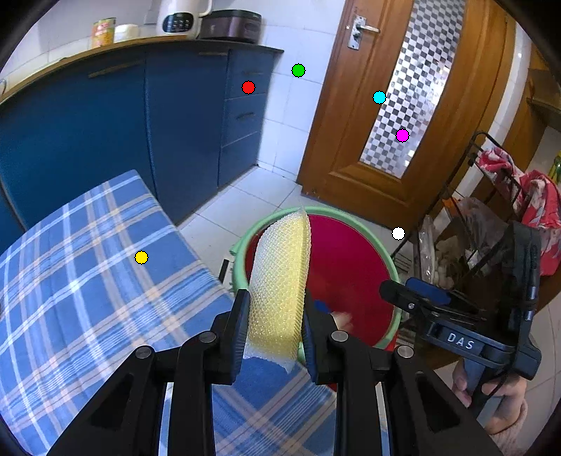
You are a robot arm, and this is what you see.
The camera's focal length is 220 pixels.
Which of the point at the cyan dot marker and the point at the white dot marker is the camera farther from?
point at the white dot marker
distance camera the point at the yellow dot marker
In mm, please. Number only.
208
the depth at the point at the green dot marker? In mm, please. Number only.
870
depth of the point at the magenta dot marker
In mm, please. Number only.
819
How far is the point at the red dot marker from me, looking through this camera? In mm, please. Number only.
834
